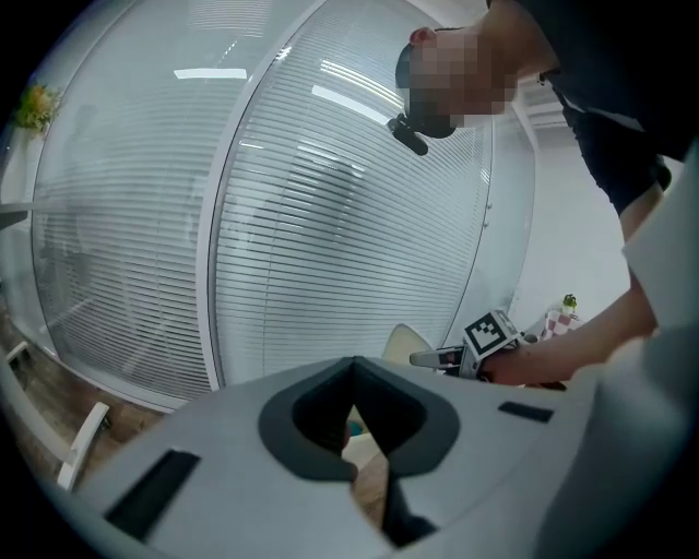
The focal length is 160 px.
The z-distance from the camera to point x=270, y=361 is 20 inches.
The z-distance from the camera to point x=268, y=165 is 13 inches.
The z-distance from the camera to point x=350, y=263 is 19 inches.
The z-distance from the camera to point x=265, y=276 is 16 inches.
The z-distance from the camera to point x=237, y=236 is 14 inches.
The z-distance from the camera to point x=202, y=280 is 13 inches.
